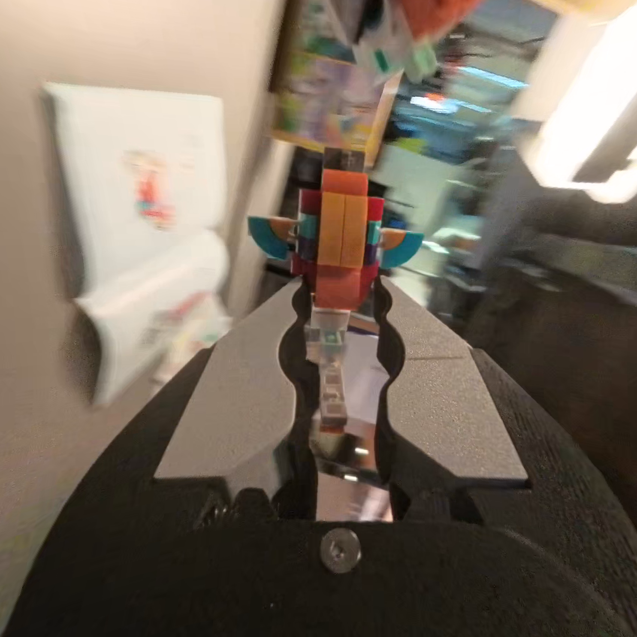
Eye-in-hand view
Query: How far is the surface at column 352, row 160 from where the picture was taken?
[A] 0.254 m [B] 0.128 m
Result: B
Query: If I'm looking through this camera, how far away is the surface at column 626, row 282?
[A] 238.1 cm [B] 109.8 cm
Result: A
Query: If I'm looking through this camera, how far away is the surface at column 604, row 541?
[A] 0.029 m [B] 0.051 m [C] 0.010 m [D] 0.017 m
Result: B
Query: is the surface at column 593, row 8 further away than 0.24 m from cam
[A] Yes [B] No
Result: A
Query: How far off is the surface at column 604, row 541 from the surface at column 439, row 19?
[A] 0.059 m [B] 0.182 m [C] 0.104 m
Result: C
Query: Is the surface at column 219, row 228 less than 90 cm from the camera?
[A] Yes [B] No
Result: A
